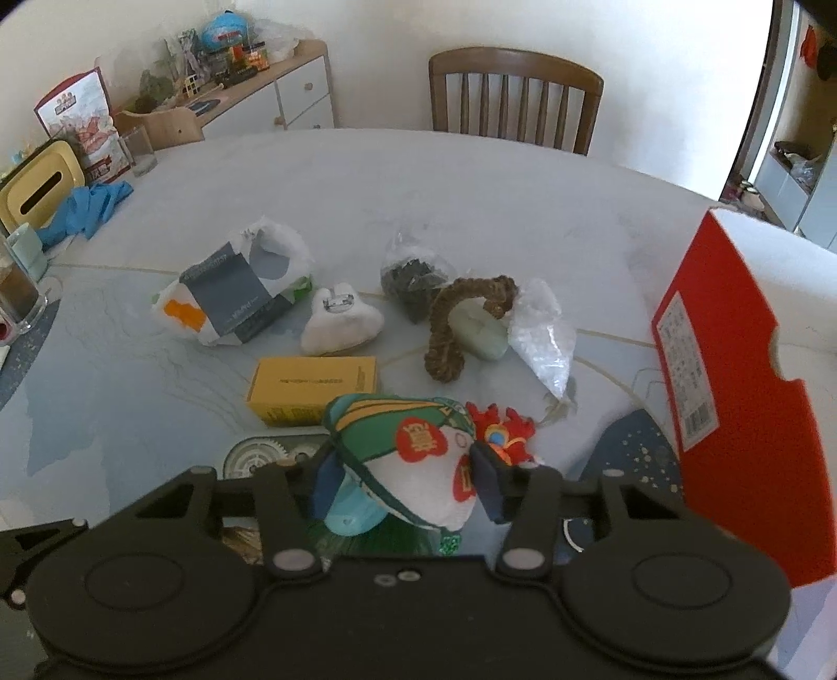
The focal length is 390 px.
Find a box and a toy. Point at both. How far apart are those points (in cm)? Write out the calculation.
Box: at (292, 391), depth ≈ 20.2 cm
Toy: at (507, 435), depth ≈ 20.1 cm
Gap across the image ≈ 11.8 cm
Depth gap = 20.2 - 20.1 = 0.1 cm
Straight-line distance = √(gap across the image² + depth gap²) = √(11.8² + 0.1²) = 11.8 cm
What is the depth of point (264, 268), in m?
0.243
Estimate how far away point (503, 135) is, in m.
0.947
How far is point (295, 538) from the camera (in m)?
0.063
